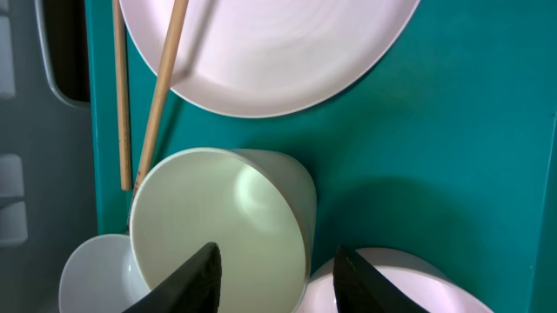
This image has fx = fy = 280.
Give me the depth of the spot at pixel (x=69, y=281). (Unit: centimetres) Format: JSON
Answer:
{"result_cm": 19.0}
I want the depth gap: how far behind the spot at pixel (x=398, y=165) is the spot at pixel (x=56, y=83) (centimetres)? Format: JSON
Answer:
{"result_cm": 3.2}
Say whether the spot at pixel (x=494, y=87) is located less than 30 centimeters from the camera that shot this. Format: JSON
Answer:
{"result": true}
